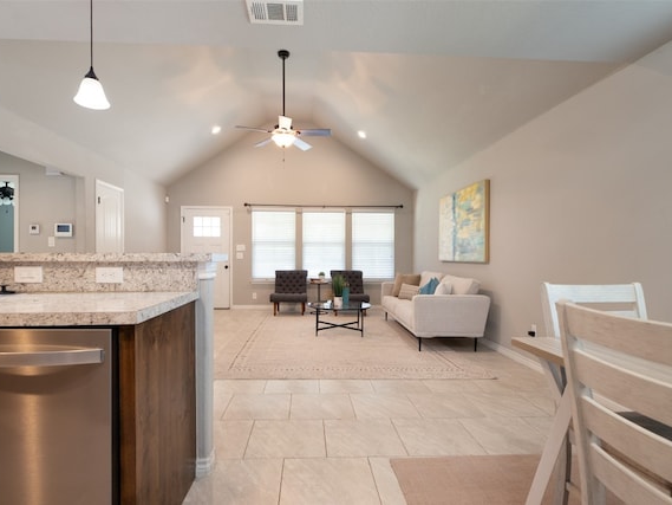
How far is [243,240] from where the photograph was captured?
653 cm

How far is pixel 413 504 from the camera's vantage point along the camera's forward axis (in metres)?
1.50

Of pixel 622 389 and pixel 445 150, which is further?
pixel 445 150

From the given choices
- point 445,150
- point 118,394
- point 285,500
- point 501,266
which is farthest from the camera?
point 445,150

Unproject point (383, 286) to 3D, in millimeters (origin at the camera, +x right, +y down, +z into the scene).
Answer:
(852, 625, 5792)

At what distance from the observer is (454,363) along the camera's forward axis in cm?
341

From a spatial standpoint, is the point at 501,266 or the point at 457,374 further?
the point at 501,266

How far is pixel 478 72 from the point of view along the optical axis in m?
3.06

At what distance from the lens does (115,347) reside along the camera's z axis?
99 centimetres

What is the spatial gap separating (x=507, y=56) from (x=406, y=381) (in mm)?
2717

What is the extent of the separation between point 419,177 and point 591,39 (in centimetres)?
392

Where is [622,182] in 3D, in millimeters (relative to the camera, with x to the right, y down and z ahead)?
(2064, -505, 2357)

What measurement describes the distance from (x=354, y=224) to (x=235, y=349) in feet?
12.6

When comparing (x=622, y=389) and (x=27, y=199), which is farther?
(x=27, y=199)

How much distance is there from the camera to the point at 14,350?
0.93m

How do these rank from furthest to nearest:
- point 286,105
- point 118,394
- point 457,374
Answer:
point 286,105 → point 457,374 → point 118,394

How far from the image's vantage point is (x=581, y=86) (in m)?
2.67

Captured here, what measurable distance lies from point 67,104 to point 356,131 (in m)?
4.10

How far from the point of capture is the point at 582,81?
2618 mm

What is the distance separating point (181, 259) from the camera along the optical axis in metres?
1.47

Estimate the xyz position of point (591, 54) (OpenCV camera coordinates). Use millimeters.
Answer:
(1716, -1333, 2194)

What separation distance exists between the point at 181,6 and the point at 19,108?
8.10 feet

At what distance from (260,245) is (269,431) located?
4.86 metres
